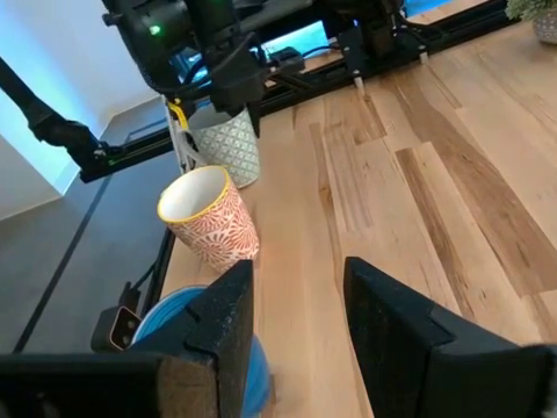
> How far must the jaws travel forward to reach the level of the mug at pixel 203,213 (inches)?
9.7 inches.
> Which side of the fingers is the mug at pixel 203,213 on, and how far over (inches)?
Left: 2.7 inches.
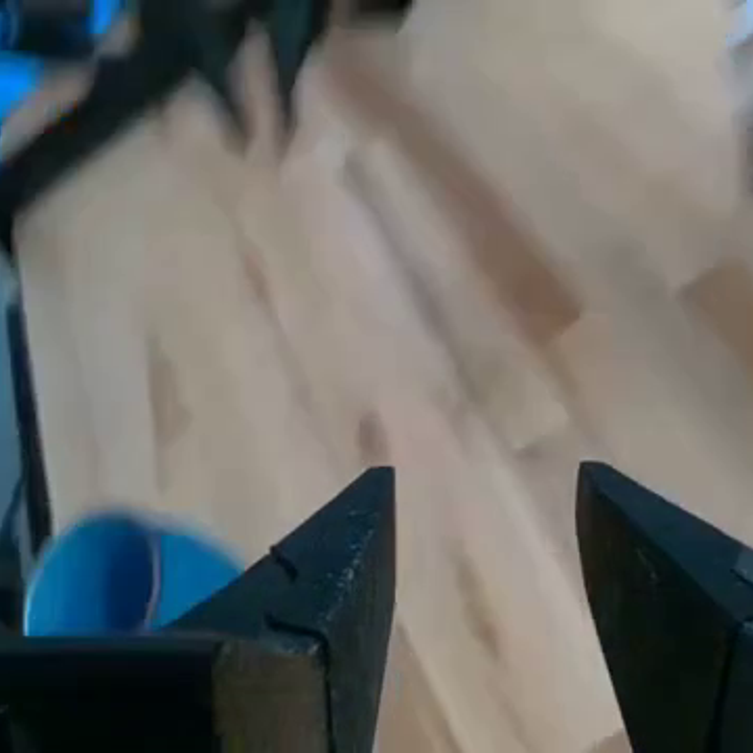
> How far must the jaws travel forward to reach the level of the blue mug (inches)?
8.7 inches.
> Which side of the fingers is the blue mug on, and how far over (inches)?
Left: 7.1 inches.
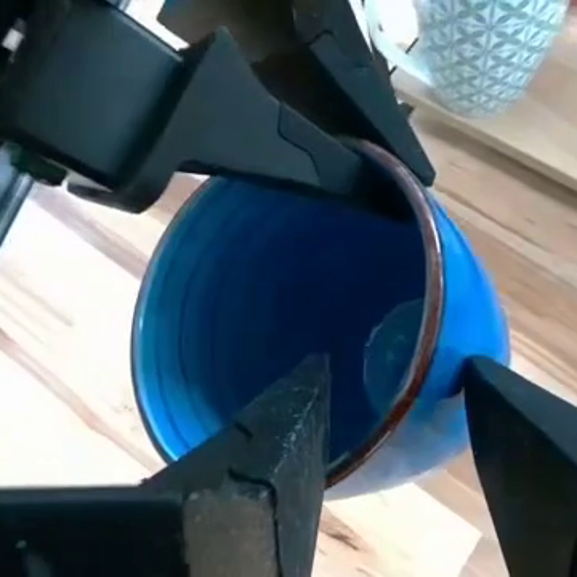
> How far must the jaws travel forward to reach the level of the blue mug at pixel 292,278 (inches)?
2.4 inches.
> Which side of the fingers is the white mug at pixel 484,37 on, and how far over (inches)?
Right: 2.1 inches.
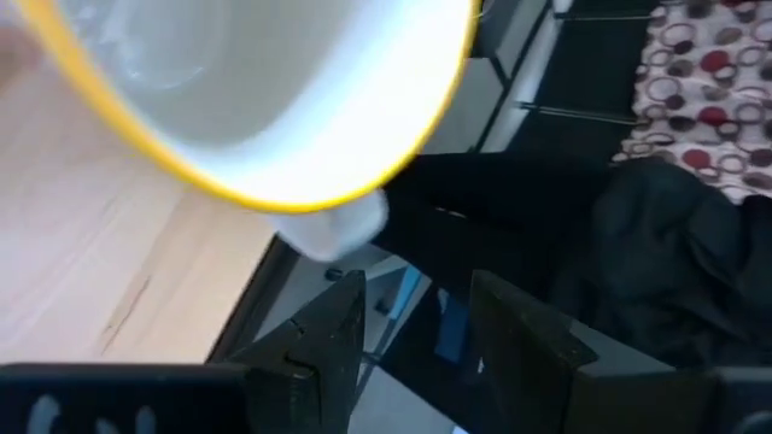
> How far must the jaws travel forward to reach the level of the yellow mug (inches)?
2.4 inches.
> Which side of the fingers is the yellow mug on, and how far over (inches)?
Left: 3.4 inches.
